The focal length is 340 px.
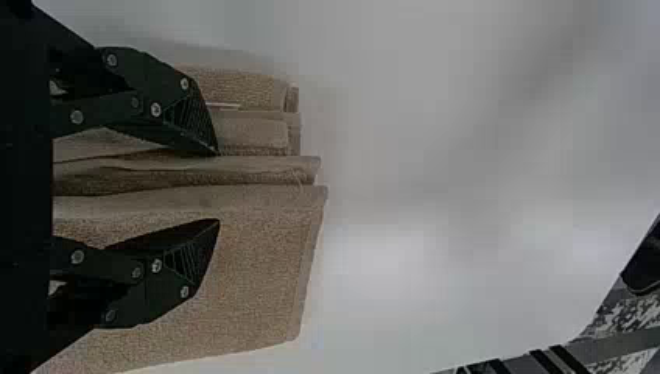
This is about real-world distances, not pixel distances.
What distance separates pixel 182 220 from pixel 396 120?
0.18 m

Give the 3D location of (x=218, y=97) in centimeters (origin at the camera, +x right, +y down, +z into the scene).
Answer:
(-7.4, -5.6, 21.5)

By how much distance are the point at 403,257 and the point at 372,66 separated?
0.636 feet

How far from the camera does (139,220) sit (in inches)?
7.29

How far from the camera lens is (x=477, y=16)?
26.3 centimetres

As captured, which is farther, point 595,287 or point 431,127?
point 595,287

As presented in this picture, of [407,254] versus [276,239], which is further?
[407,254]

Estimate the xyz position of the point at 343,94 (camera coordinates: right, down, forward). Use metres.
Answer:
(0.006, -0.069, 0.254)

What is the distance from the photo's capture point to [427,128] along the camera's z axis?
29.0cm

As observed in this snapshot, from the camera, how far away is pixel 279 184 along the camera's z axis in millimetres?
220

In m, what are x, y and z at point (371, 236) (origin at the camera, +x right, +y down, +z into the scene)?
(0.034, 0.048, 0.320)

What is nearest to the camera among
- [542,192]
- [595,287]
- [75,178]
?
[75,178]

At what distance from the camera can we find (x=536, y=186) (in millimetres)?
368

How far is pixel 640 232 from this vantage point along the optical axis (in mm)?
482

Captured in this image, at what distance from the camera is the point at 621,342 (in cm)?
284.1

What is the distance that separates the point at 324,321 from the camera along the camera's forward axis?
348 mm

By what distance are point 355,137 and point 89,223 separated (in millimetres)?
184

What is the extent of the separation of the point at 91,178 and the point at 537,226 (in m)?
0.43

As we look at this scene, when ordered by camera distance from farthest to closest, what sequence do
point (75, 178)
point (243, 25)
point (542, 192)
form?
point (542, 192), point (243, 25), point (75, 178)

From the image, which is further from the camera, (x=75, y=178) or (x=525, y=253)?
(x=525, y=253)

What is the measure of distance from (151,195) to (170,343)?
115mm

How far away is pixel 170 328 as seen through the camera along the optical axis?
0.23m

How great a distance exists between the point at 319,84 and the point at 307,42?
0.03 meters
